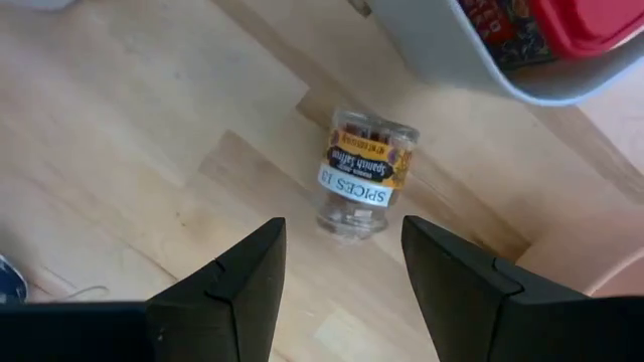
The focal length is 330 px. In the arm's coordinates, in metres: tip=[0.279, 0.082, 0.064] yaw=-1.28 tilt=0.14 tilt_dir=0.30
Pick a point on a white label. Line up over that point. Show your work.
White label: pixel (372, 194)
Going straight down, the gripper lands at: (343, 202)
Gap right in the image ≈ 0.012 m
Gap up in the image ≈ 0.005 m
Image right, in the arm's axes = (cos(yaw), sin(yaw)) = (cos(-1.28), sin(-1.28)) = (0.287, -0.958)
Image up, in the arm's axes = (-sin(yaw), cos(yaw)) = (0.958, 0.287)
Move = gap right × image right + gap up × image up = 0.012 × (0.287, -0.958) + 0.005 × (0.958, 0.287) = (0.008, -0.010) m
Target = tip + move = (0.279, 0.082) + (0.008, -0.010) = (0.287, 0.072) m
Length of the move = √(0.008² + (-0.010)²) = 0.013 m
Already lined up (within 0.02 m)? 0.013 < 0.02, so yes
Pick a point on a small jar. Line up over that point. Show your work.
Small jar: pixel (372, 142)
Going straight down, the gripper lands at: (343, 202)
Gap right in the image ≈ 0.011 m
Gap up in the image ≈ 0.027 m
Image right, in the arm's axes = (cos(yaw), sin(yaw)) = (cos(-1.28), sin(-1.28)) = (0.287, -0.958)
Image up, in the arm's axes = (-sin(yaw), cos(yaw)) = (0.958, 0.287)
Move = gap right × image right + gap up × image up = 0.011 × (0.287, -0.958) + 0.027 × (0.958, 0.287) = (0.029, -0.003) m
Target = tip + move = (0.279, 0.082) + (0.029, -0.003) = (0.308, 0.079) m
Length of the move = √(0.029² + (-0.003)²) = 0.029 m
Already lined up (within 0.02 m)? 0.029 ≥ 0.02, so no
